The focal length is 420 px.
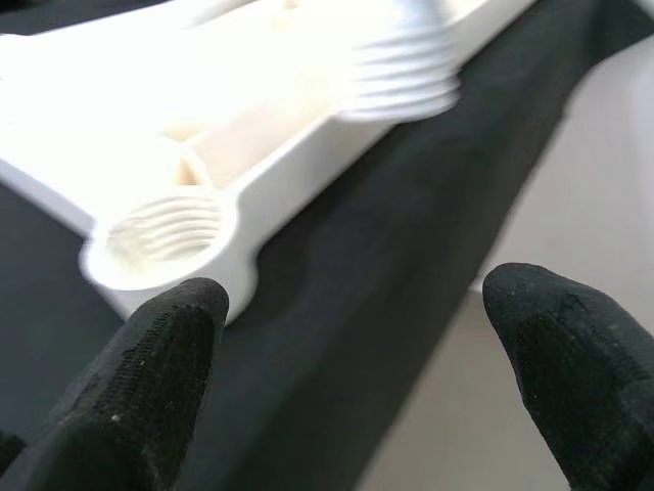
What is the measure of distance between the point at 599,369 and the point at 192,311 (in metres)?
0.071

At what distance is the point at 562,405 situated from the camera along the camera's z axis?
72 mm

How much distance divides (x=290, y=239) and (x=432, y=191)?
0.291ft

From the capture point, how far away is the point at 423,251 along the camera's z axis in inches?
8.79

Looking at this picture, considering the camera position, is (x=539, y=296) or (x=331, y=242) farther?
(x=331, y=242)

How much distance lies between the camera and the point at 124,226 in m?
0.174

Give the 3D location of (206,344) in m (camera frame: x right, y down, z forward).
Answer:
(-0.025, 0.020, 0.085)

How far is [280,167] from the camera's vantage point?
19.4 centimetres

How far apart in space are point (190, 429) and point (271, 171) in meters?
0.133

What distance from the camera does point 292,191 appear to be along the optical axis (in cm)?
21.1

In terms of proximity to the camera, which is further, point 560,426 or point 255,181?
point 255,181

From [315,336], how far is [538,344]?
4.29 inches

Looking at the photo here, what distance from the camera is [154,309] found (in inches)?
3.06

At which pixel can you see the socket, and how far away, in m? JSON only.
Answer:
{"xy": [168, 240], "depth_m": 0.180}

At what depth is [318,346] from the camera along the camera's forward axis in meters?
0.174

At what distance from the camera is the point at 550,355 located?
0.075 metres

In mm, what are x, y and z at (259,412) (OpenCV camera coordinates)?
(-25, 60, 150)
